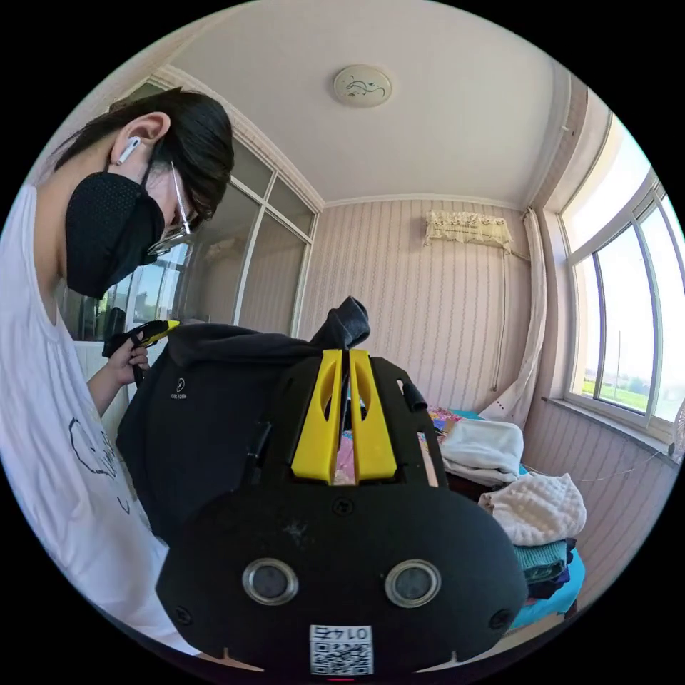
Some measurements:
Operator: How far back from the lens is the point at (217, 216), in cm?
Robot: 137.0 centimetres.
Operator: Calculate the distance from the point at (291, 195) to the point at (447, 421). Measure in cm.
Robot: 311.4 centimetres.
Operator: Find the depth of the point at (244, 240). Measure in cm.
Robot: 171.5 centimetres.
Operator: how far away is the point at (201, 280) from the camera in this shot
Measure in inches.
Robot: 57.6 inches.
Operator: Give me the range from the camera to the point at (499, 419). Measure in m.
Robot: 1.596 metres.
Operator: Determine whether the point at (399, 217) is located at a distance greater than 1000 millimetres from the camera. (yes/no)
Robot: Yes.
